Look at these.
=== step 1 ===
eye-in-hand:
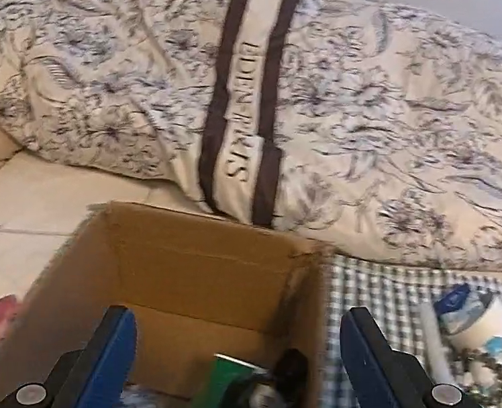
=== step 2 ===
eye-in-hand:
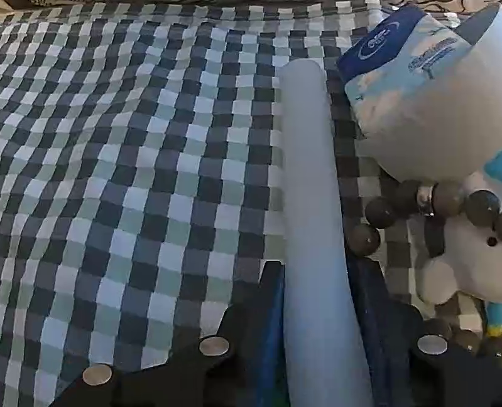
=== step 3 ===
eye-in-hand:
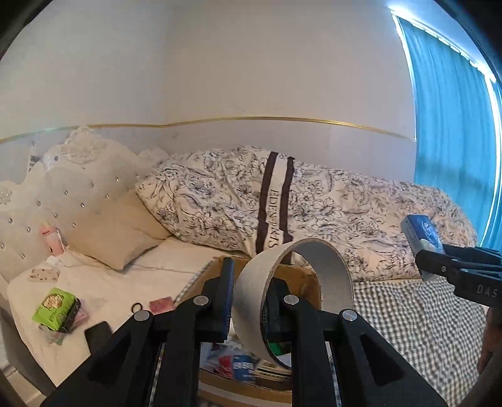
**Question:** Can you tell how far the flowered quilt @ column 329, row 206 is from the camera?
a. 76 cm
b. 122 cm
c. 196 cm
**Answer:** a.

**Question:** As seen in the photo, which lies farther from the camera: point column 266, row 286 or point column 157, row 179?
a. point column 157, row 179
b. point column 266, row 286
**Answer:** a.

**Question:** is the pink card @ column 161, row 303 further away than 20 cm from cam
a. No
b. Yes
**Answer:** b.

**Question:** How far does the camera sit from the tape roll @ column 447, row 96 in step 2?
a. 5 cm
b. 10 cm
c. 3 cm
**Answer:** b.

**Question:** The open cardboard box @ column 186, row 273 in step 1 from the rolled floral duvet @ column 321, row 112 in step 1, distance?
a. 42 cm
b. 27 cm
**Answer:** a.

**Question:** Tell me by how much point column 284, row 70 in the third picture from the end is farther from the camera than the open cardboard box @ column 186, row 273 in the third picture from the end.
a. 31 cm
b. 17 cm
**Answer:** a.

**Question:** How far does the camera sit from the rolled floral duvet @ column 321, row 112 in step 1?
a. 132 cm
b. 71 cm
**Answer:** b.

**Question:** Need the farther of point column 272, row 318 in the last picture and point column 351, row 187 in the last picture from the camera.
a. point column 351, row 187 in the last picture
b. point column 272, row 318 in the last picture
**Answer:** a.

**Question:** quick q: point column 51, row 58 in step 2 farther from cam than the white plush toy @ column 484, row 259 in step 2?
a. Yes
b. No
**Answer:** a.

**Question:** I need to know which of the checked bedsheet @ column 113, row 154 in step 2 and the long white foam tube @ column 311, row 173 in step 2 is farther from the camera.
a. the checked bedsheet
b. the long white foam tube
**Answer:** a.

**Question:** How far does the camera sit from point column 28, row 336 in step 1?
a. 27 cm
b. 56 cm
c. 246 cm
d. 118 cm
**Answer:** a.

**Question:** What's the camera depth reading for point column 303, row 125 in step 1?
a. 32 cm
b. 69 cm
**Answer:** b.

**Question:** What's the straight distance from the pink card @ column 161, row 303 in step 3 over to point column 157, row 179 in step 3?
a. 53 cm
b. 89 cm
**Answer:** a.

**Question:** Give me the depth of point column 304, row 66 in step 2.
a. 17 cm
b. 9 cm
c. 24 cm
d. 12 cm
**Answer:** a.

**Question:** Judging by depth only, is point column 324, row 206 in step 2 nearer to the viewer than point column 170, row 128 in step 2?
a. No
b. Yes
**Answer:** b.

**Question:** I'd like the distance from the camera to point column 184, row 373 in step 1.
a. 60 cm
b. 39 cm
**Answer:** b.

